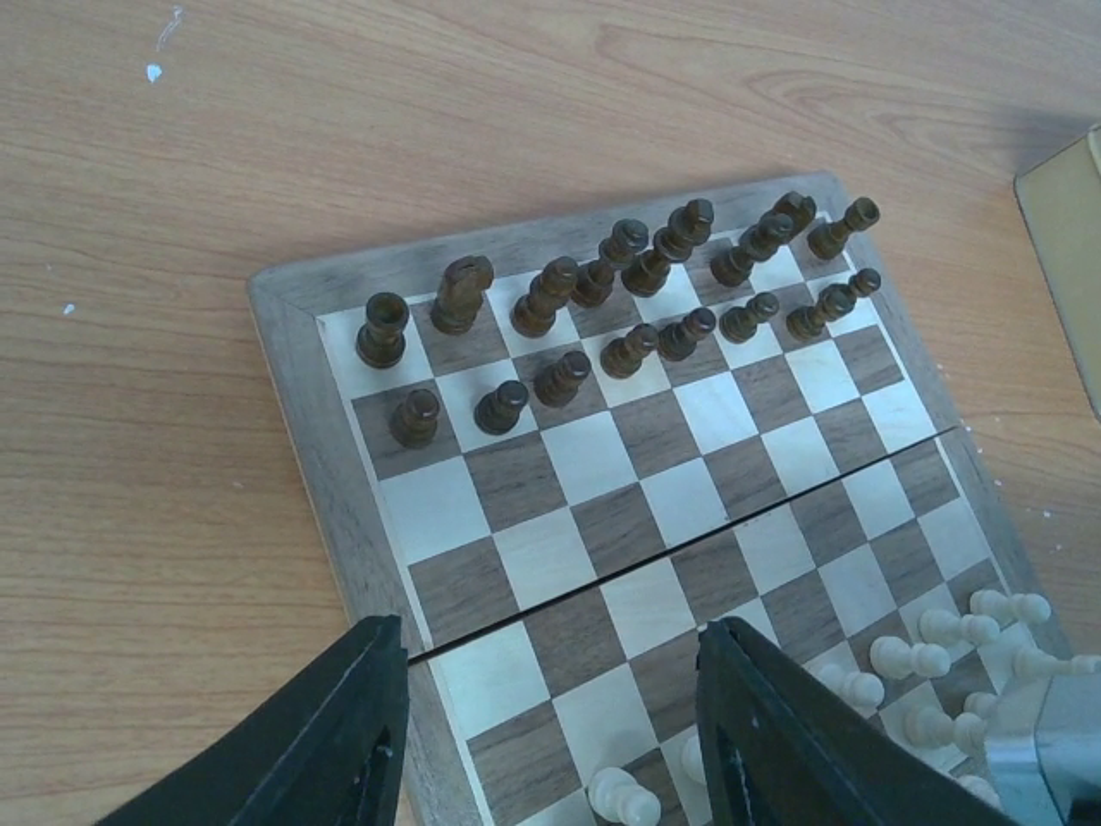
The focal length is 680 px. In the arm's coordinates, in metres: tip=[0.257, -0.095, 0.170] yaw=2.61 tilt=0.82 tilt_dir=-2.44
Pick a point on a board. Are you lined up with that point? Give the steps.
Board: at (592, 456)
Going straight down, the gripper lands at: (415, 653)
Offset right in the picture ~ 0.061 m
Offset up in the picture ~ 0.070 m
Picture right, in the arm's axes = (cos(yaw), sin(yaw)) = (cos(2.61), sin(2.61)) = (-0.862, 0.507)
Picture up, in the arm's axes = (-sin(yaw), cos(yaw)) = (-0.507, -0.862)
Move = offset right * picture right + offset up * picture up = 0.061 * (-0.862, 0.507) + 0.070 * (-0.507, -0.862) = (-0.088, -0.029) m
Target = tip + move = (0.257, -0.095) + (-0.088, -0.029) = (0.169, -0.124) m
Distance to move = sqrt((-0.088)**2 + (-0.029)**2) = 0.093 m
Lined up (within 0.02 m)? 0.093 >= 0.02, so no
